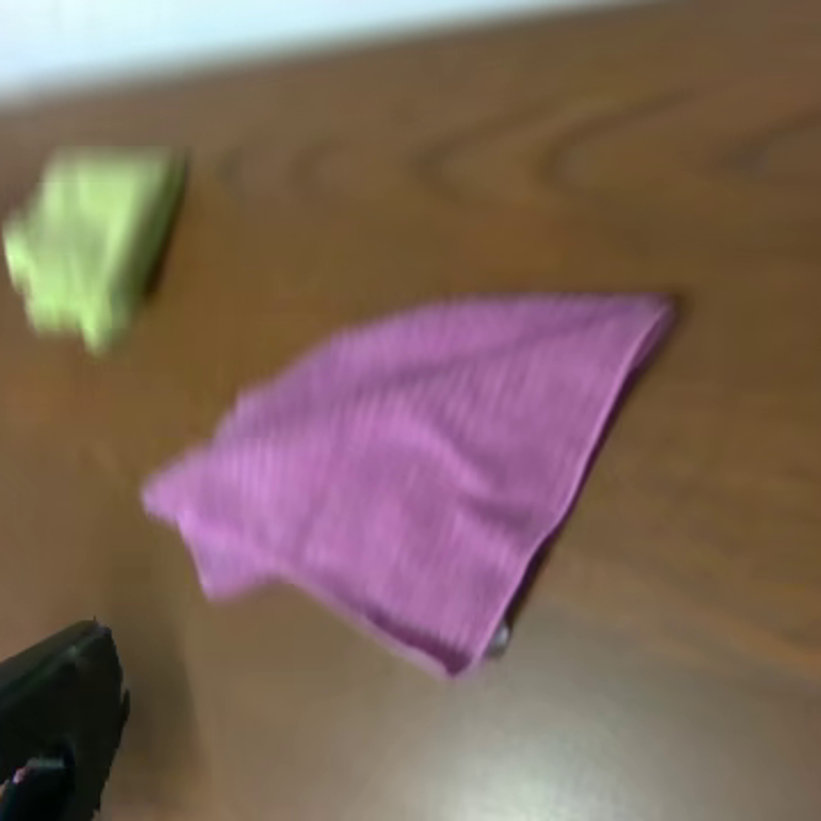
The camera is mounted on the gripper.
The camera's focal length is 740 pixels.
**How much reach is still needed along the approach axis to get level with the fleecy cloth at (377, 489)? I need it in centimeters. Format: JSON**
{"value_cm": 30.5}

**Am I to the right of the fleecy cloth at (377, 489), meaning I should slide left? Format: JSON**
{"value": true}

